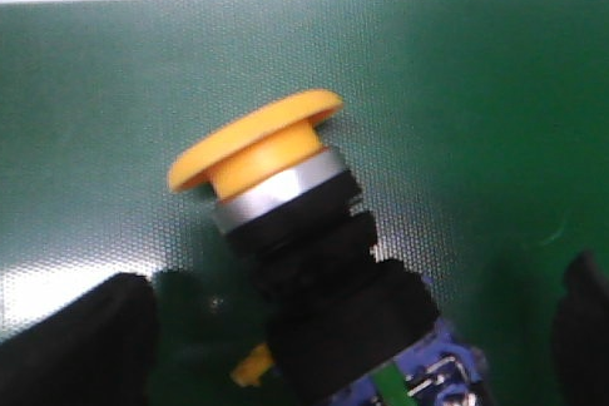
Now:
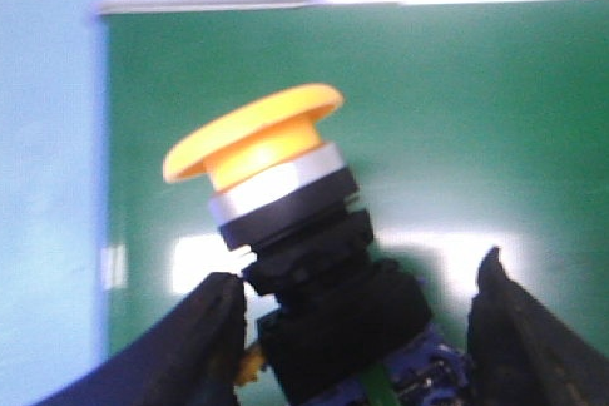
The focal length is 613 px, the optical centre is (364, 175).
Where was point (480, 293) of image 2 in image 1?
on the gripper
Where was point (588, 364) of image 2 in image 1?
on the gripper
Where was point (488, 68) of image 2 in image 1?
[15, 102]
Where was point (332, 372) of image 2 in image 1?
moved
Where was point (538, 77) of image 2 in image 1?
[92, 113]
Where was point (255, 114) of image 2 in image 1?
moved
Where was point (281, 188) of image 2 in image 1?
moved
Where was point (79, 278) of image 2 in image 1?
out of view
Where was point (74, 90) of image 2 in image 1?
out of view
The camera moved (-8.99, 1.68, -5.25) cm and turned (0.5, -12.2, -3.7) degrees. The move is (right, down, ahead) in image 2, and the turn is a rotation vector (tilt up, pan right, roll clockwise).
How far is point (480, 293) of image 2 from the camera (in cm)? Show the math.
In image 1: it moves with the camera, so can't triangulate
Depth by eye ≈ 11.9 cm
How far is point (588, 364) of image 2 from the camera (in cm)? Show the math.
In image 1: it moves with the camera, so can't triangulate
Depth by eye ≈ 8.6 cm
